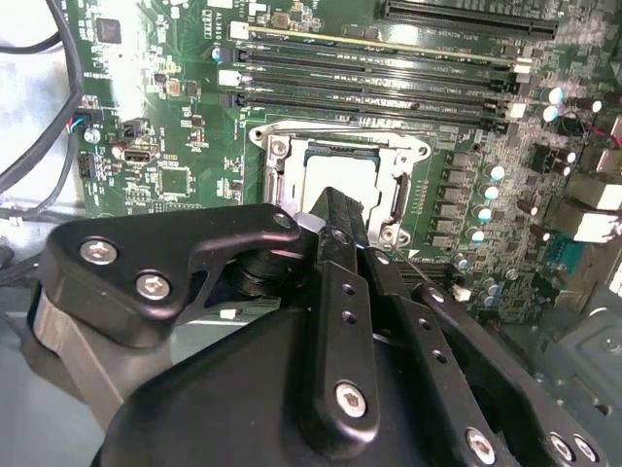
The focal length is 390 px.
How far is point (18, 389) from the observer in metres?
0.190

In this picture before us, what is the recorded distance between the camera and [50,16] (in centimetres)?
19.0

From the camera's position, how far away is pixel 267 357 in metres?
0.076

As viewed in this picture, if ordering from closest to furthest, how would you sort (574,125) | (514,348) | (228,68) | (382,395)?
(382,395) < (228,68) < (574,125) < (514,348)

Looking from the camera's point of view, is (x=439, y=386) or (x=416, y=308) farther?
(x=416, y=308)

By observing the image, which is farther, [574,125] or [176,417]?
[574,125]

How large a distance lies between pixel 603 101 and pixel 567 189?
0.052 metres

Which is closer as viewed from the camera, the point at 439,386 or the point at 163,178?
the point at 439,386

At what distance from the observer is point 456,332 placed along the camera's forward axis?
0.357 ft

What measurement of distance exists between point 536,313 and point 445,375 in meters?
0.243

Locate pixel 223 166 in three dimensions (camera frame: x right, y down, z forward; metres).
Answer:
(-0.049, -0.036, 0.219)

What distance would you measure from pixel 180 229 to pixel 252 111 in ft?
0.438

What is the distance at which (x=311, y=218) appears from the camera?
14.0 cm

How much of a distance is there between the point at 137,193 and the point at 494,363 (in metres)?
0.199

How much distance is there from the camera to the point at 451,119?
21.5 centimetres

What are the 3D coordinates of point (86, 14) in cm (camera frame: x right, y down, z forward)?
(-10.7, -10.4, 18.4)

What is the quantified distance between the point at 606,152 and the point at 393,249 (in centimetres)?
13.3

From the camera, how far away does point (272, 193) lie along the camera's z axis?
0.221m

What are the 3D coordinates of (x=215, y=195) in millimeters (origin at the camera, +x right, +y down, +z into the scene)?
(-55, -21, 225)

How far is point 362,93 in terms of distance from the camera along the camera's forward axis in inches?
8.10

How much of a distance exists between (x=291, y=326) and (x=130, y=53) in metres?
0.175

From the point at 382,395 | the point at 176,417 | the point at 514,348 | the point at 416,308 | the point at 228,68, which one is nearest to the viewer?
the point at 176,417

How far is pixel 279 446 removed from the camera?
60mm
